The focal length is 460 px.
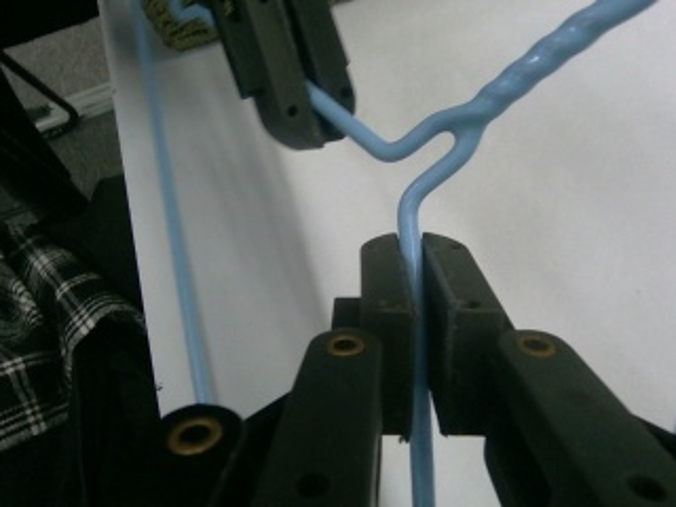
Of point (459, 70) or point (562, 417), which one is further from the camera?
point (459, 70)

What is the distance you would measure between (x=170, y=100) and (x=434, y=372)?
27.4 centimetres

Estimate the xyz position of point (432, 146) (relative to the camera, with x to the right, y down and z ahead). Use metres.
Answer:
(0.053, -0.060, 0.254)

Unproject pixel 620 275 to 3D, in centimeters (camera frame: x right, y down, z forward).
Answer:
(13.5, 1.1, 21.1)

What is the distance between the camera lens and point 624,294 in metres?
0.207

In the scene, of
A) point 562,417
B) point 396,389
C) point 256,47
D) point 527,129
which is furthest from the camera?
point 527,129

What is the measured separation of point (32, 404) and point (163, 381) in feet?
0.320

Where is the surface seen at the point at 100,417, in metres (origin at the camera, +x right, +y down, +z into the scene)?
(-0.138, 0.096, 0.276)

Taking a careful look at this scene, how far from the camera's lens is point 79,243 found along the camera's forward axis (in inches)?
14.03

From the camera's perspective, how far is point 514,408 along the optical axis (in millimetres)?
62

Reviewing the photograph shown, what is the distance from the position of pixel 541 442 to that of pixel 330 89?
9.8 centimetres

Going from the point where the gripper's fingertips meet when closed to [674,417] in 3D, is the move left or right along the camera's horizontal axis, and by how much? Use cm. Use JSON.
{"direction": "right", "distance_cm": 12.7}

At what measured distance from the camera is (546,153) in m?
0.242

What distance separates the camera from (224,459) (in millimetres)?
53

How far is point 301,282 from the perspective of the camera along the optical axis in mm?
236

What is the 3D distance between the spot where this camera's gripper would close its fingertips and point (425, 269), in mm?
15

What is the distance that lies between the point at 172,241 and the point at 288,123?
16.1cm

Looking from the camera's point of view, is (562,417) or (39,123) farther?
(39,123)

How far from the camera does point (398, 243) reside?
109 millimetres

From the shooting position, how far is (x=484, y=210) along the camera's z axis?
23.5cm

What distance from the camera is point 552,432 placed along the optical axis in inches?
2.08

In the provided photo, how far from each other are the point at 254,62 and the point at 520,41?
22.1cm

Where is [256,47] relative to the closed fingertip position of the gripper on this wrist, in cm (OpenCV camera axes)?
(-3.6, -5.7, 0.3)

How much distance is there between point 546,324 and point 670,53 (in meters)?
0.184

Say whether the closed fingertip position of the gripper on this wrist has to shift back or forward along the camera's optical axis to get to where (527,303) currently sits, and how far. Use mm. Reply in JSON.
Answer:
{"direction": "forward", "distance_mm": 101}

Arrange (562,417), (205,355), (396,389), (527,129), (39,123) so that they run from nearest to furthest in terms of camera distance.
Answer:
1. (562,417)
2. (396,389)
3. (205,355)
4. (527,129)
5. (39,123)

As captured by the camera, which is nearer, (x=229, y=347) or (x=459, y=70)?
(x=229, y=347)
